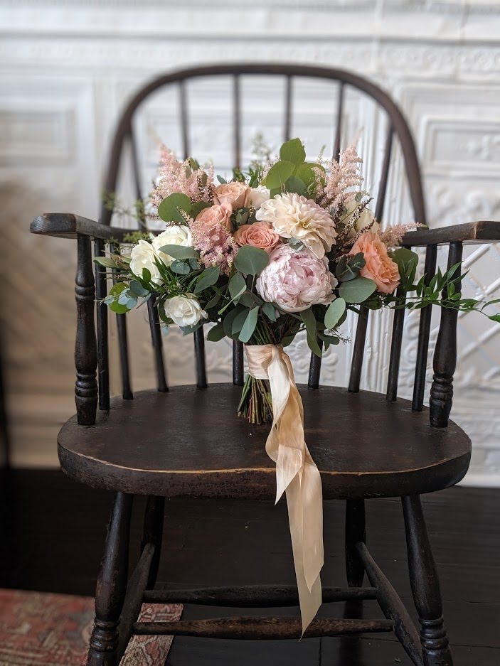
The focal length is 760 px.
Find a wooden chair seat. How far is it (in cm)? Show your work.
Pixel: (237, 452)
Edges: (58, 441), (468, 446)
Size in pixels = sqrt((468 - 58)**2 + (446 - 441)**2) = 410 px
Real size ~ 52.9 cm
Depth = focal length * real size / size in pixels = 760 * 52.9 / 410 = 98.1 cm
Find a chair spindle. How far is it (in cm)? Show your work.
Pixel: (84, 336)
Edges: (82, 235), (86, 424)
Size in pixels = sqrt((86 - 82)**2 + (424 - 235)**2) = 189 px
Real size ~ 25.4 cm
Depth = focal length * real size / size in pixels = 760 * 25.4 / 189 = 102.1 cm
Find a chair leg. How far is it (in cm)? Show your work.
Pixel: (111, 585)
Edges: (99, 664), (124, 494)
Size in pixels = sqrt((124 - 99)**2 + (664 - 494)**2) = 172 px
Real size ~ 22.6 cm
Depth = focal length * real size / size in pixels = 760 * 22.6 / 172 = 99.9 cm
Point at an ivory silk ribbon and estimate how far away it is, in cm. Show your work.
Pixel: (294, 473)
Edges: (271, 345), (303, 632)
Size in pixels = sqrt((303 - 271)**2 + (632 - 345)**2) = 289 px
Real size ~ 36.3 cm
Depth = focal length * real size / size in pixels = 760 * 36.3 / 289 = 95.5 cm
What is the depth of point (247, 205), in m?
1.006
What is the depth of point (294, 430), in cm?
96.7
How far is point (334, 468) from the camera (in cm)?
92.8
